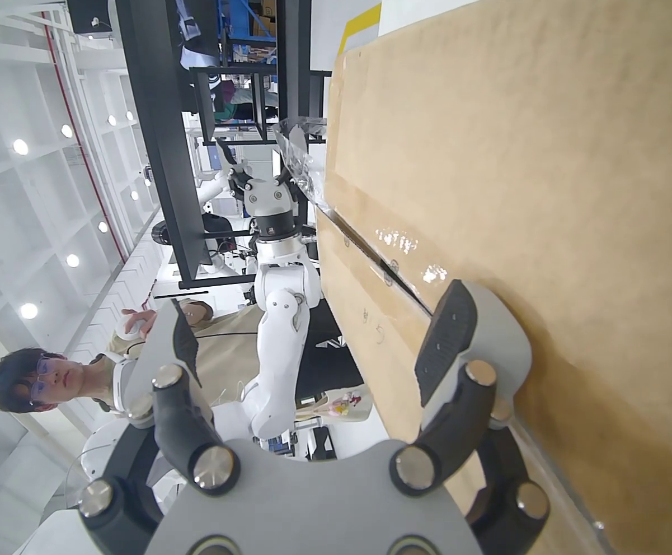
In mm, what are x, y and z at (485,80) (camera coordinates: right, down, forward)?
(55, -71, 94)

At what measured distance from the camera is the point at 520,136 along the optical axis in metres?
0.085

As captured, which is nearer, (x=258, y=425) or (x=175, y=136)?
(x=258, y=425)

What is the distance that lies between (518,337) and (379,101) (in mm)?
156

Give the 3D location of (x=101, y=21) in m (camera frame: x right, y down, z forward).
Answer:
(-2.478, -2.709, 2.408)

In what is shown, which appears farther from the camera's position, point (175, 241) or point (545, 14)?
point (175, 241)

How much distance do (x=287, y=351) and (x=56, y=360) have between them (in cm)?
91.3

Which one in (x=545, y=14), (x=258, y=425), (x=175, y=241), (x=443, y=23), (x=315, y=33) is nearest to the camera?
(x=545, y=14)

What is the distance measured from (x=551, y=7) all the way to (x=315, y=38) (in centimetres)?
281.5

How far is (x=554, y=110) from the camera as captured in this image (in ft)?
0.243

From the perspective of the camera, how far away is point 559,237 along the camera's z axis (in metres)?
0.080

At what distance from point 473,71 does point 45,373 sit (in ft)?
4.049

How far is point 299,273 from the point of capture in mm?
425

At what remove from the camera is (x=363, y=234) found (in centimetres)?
20.7

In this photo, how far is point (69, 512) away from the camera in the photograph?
0.319 meters

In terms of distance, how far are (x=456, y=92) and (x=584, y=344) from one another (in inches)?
4.10

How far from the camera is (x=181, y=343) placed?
9.0 cm

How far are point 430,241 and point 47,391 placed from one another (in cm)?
119.8

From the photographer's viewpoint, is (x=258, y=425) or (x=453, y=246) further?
(x=258, y=425)

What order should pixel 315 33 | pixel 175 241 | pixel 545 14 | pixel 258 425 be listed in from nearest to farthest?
pixel 545 14 < pixel 258 425 < pixel 175 241 < pixel 315 33

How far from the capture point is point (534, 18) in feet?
0.238

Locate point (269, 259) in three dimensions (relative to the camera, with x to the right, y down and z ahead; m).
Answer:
(-0.105, -0.024, 0.417)

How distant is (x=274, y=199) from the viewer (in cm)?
38.4
